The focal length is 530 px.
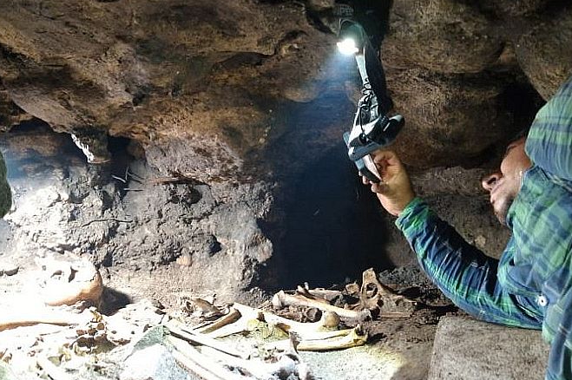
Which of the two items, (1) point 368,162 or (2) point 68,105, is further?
(2) point 68,105

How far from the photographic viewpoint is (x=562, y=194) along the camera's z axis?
1228 millimetres

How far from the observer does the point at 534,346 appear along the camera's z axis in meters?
2.22

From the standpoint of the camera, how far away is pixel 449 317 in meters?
2.57

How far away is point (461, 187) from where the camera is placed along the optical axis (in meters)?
4.48

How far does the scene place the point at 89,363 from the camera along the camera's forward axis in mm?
3157

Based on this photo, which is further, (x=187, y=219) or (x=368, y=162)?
(x=187, y=219)

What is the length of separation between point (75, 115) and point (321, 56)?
178 centimetres

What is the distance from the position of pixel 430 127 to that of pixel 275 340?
5.75ft

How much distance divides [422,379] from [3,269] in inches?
152

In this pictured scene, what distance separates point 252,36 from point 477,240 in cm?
285

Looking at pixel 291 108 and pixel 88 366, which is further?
pixel 291 108

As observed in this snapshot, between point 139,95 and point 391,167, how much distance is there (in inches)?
66.9

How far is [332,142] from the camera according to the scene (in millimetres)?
4500

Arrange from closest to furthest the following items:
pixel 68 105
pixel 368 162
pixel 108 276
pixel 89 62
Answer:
pixel 368 162
pixel 89 62
pixel 68 105
pixel 108 276

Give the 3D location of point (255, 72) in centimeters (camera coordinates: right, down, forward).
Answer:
(-19, -72, 327)

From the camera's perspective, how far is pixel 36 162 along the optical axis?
5.02m

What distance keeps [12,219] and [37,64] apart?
2.52m

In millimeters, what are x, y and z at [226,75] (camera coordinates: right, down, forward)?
(-375, -714, 3314)

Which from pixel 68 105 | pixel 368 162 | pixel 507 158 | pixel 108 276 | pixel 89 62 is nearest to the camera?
pixel 507 158

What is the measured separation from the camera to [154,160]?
4676 mm

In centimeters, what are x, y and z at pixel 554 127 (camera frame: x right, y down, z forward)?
(61, -14, 123)

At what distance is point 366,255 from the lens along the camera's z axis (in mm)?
5124
